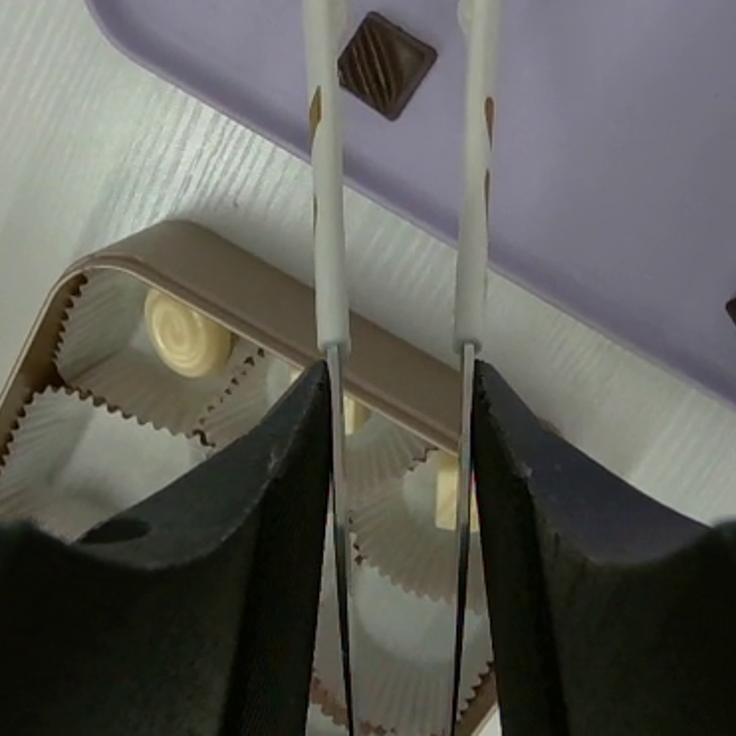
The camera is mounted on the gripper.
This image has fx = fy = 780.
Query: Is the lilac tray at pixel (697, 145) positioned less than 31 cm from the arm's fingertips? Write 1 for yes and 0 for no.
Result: 1
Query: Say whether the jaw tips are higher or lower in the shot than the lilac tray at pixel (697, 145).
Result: lower
